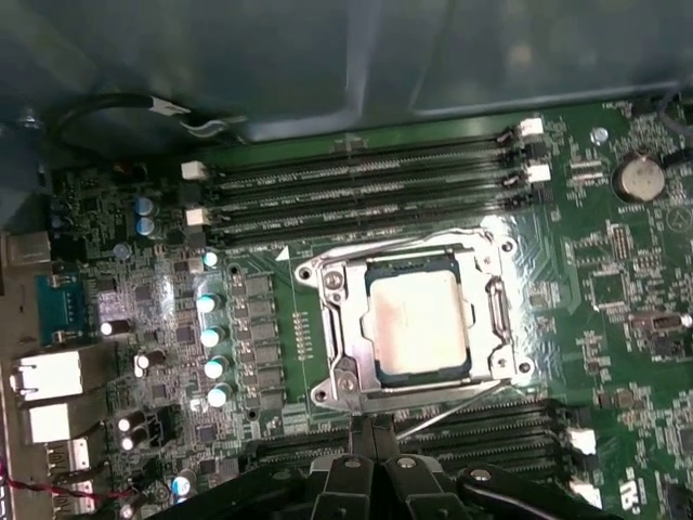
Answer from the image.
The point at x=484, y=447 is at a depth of 19.4 cm.
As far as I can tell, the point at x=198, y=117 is 17.4 cm from the camera.
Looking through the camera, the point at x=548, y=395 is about 19.9 cm away.
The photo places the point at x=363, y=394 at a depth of 19.6 cm.
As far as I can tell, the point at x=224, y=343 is 19.8 cm from the camera.
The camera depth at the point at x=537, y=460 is 19.2 cm.
